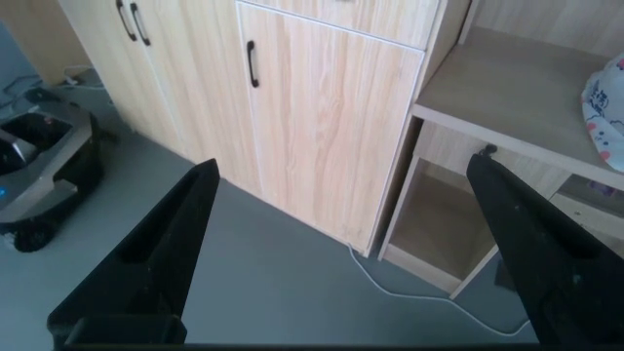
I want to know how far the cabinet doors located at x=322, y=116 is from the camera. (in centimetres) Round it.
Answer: 76 centimetres
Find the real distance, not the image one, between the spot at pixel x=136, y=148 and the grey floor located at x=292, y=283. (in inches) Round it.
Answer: 34 inches
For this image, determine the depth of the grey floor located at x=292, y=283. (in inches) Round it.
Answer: 41 inches
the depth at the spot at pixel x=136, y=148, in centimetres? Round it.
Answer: 133 centimetres
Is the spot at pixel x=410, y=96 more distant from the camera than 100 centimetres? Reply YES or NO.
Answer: NO
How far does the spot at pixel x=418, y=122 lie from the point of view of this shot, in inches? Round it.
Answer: 28 inches
